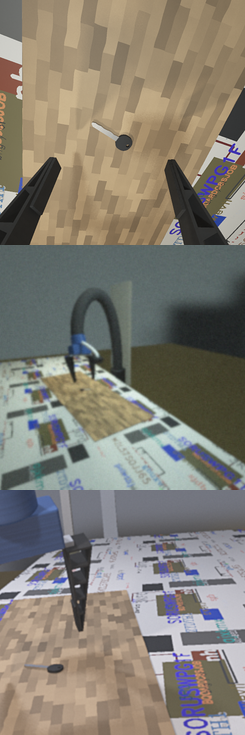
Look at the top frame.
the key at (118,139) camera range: 15 cm
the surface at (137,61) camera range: 13 cm
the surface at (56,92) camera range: 13 cm
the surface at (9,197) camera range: 17 cm
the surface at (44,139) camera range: 15 cm
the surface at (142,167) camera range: 18 cm
